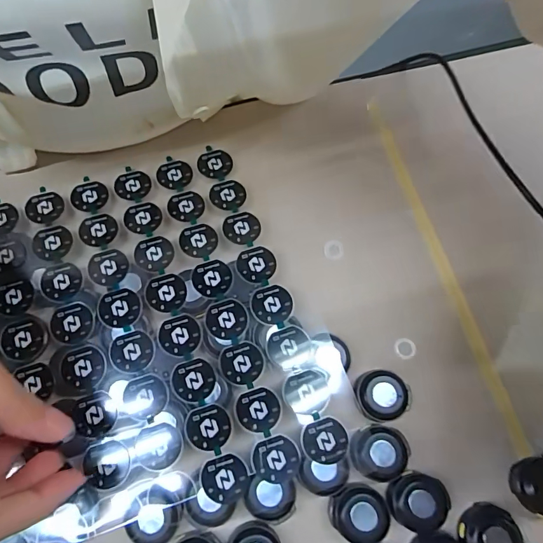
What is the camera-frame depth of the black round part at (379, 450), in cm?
22.6
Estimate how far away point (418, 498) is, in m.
0.214
